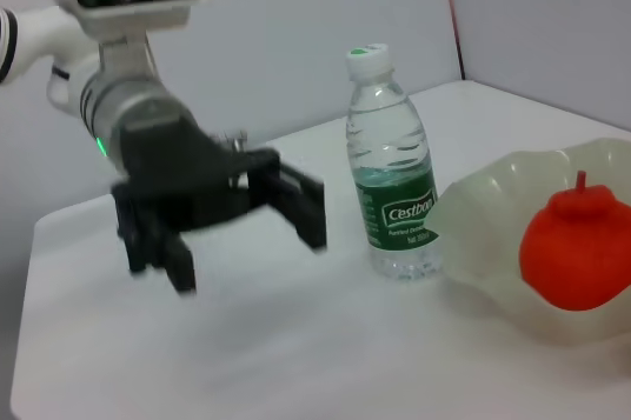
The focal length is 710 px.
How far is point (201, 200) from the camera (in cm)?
39.6
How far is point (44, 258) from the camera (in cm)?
77.7
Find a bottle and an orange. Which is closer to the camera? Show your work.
Bottle: at (392, 167), depth ≈ 51.5 cm
Orange: at (585, 251), depth ≈ 44.3 cm
Compare the depths: 44.3 < 51.5
Closer: orange
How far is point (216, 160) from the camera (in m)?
0.403
